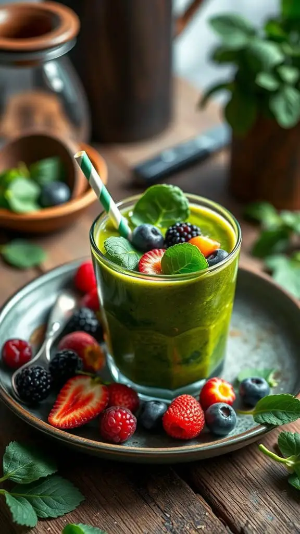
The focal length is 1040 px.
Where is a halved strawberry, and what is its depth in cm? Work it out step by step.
Position in the image: (78, 402)
Edges: (50, 424), (102, 384)
Apparent size = √((102 − 50)² + (424 − 384)²) = 66 px
Real size ≈ 3.5 cm
Distance from the camera = focal length × real size / apparent size = 1040 × 3.5 / 66 = 55.2 cm
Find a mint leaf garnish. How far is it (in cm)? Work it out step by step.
Position in the image: (49, 496)
Edges: (9, 492), (83, 499)
Apparent size = √((83 − 9)² + (499 − 492)²) = 74 px
Real size ≈ 3.8 cm
Distance from the camera = focal length × real size / apparent size = 1040 × 3.8 / 74 = 53.4 cm
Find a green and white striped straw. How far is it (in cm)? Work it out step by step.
Position in the image: (103, 195)
Edges: (77, 152), (129, 240)
Apparent size = √((129 − 77)² + (240 − 152)²) = 102 px
Real size ≈ 5.5 cm
Distance from the camera = focal length × real size / apparent size = 1040 × 5.5 / 102 = 56.1 cm
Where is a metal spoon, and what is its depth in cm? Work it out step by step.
Position in the image: (50, 333)
Edges: (15, 396), (72, 293)
Apparent size = √((72 − 15)² + (396 − 293)²) = 118 px
Real size ≈ 7.1 cm
Distance from the camera = focal length × real size / apparent size = 1040 × 7.1 / 118 = 62.6 cm
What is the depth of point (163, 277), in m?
0.530
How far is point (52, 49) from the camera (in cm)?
71.0
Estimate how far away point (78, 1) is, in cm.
77.7
